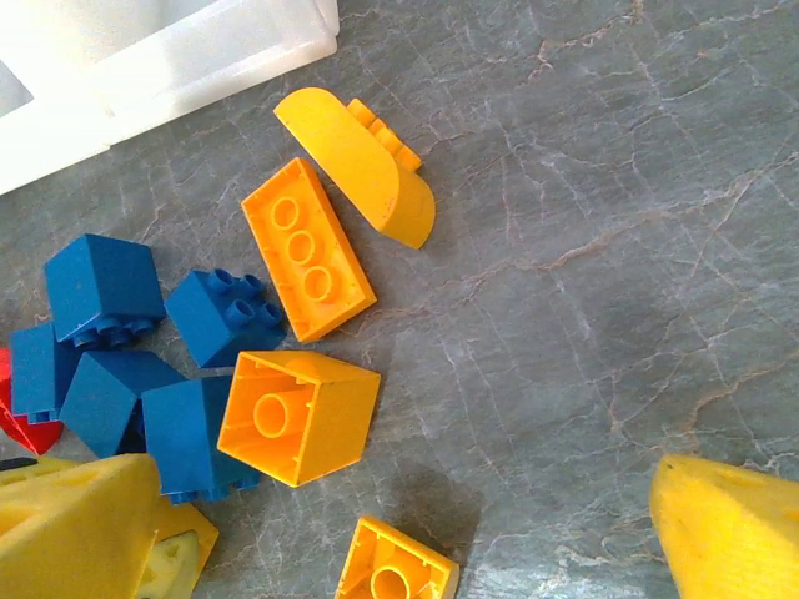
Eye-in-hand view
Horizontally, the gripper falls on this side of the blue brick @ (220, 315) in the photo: right
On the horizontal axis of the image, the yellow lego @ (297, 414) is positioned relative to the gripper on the left.
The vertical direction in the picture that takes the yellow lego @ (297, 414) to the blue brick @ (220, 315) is up.
